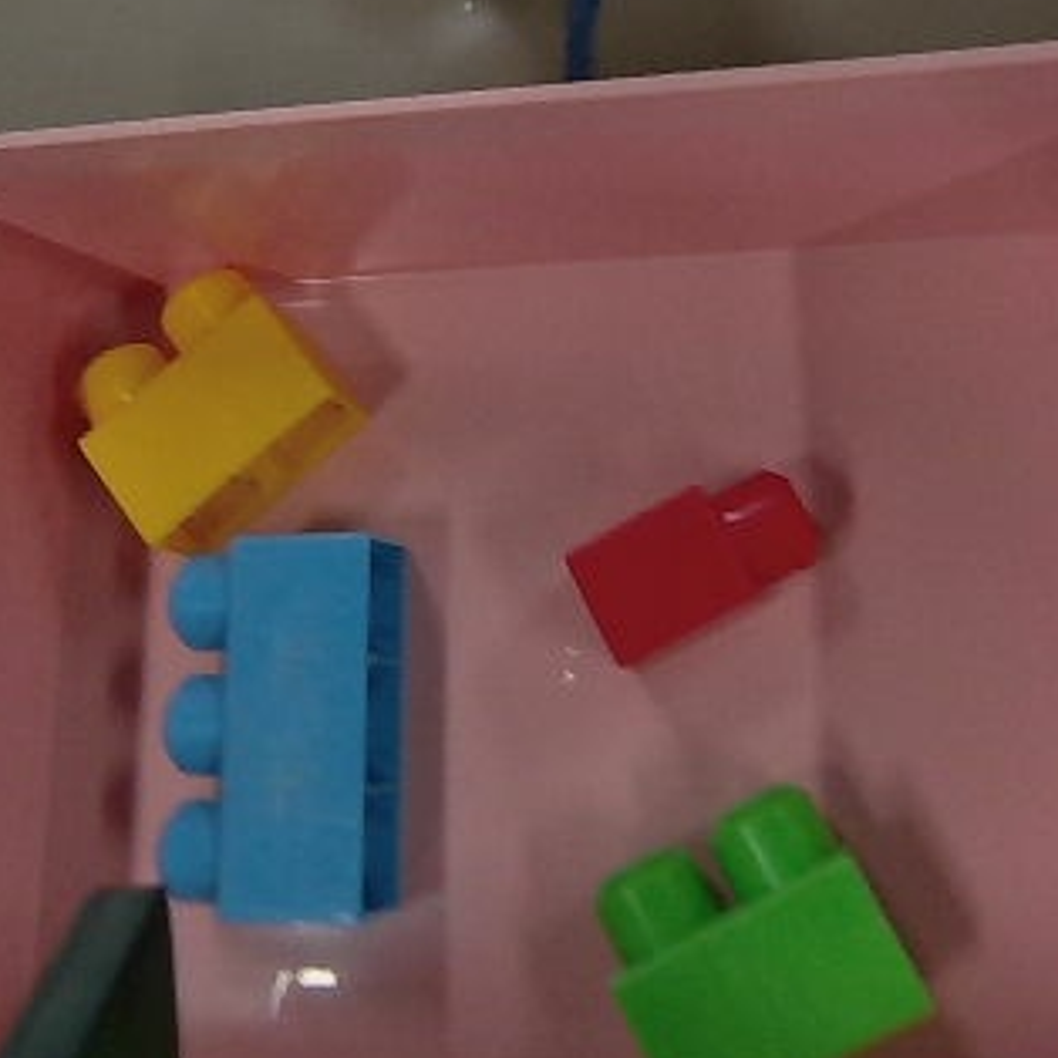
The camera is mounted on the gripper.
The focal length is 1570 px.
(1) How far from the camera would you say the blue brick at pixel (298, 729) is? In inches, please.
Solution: 15.3 inches
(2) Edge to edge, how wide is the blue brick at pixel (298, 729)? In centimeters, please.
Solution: 6.0 centimeters
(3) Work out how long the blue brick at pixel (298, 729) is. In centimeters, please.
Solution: 9.3 centimeters
